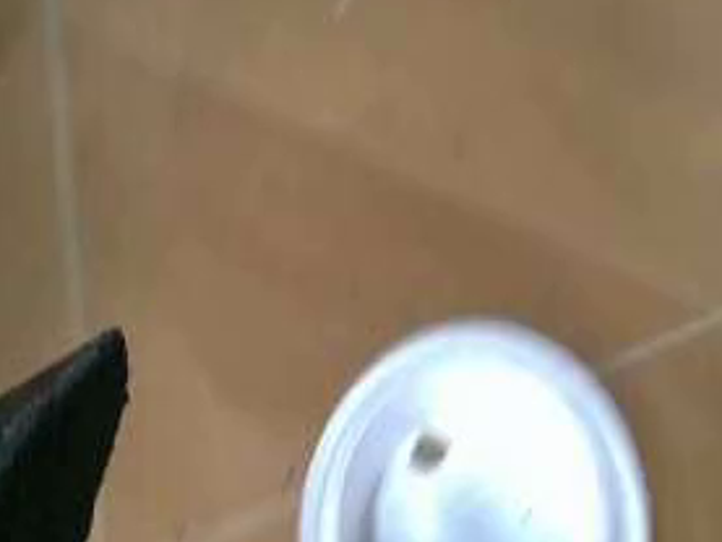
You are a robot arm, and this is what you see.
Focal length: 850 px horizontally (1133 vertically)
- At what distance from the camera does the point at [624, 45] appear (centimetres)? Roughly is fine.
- Approx. 31 cm.
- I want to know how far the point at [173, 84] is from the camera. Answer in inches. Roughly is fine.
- Approx. 13 in.
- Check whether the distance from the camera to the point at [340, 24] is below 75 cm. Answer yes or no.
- Yes.
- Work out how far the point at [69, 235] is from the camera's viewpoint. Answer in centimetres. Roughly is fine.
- Approx. 31 cm.
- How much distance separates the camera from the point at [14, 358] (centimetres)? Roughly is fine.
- Approx. 29 cm.
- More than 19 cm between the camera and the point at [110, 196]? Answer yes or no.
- Yes.
